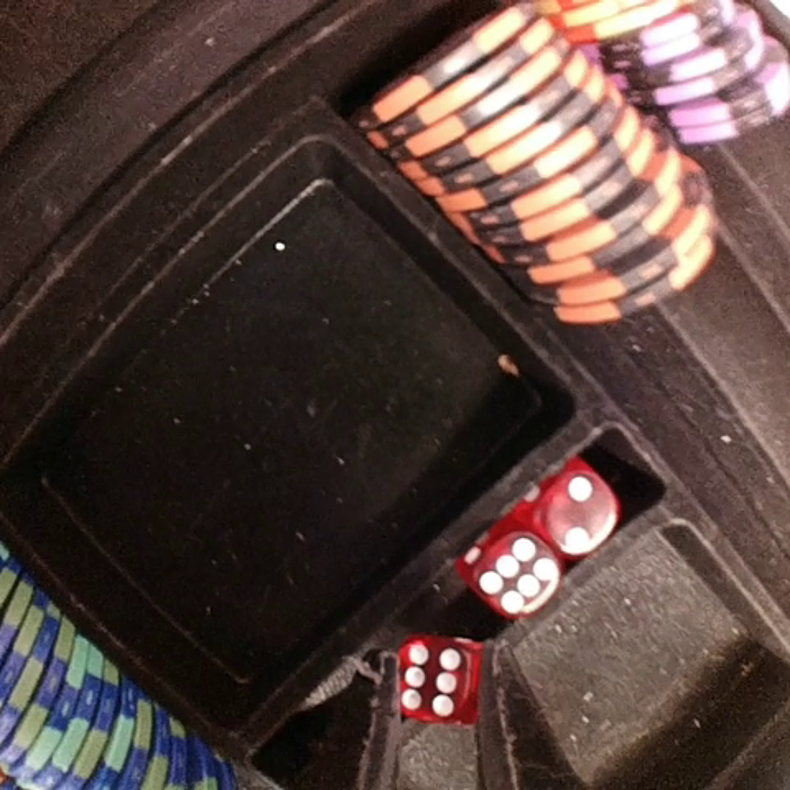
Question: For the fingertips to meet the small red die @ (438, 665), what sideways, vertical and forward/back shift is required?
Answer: right 0.0 inches, up 0.4 inches and back 0.3 inches

